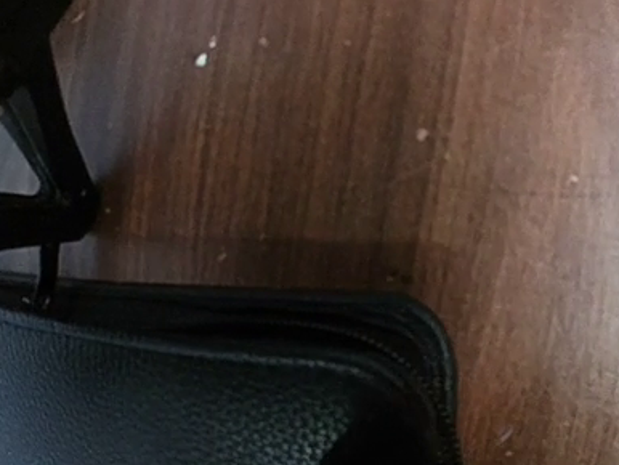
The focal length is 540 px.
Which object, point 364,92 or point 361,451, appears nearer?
point 361,451

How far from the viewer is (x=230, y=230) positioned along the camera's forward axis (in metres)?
0.142

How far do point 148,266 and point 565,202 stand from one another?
114 mm

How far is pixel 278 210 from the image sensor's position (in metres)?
0.135

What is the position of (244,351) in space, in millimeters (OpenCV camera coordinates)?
(-12, 22, 98)

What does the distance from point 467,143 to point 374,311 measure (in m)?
0.043

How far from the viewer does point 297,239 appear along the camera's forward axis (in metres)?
0.133

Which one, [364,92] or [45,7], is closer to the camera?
[45,7]

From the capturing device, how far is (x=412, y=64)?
0.395 feet

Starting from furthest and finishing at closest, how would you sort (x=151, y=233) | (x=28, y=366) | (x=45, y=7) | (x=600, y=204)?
(x=151, y=233), (x=28, y=366), (x=600, y=204), (x=45, y=7)

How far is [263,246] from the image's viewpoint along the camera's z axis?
137 mm

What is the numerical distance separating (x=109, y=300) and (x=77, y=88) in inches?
3.00

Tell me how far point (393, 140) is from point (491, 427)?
70mm

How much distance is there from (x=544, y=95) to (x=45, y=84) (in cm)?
11.7

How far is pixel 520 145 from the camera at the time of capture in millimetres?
109

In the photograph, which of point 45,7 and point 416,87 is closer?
point 45,7

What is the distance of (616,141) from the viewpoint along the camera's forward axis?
0.100 meters

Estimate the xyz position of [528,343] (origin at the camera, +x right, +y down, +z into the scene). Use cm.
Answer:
(4.7, 2.4, 10.8)

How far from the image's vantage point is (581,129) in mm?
103

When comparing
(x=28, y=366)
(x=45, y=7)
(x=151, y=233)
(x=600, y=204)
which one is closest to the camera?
(x=45, y=7)

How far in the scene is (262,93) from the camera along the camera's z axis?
138 mm

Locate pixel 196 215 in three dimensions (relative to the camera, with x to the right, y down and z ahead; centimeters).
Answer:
(-3.1, -0.5, 14.7)

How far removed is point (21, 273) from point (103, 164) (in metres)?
0.054
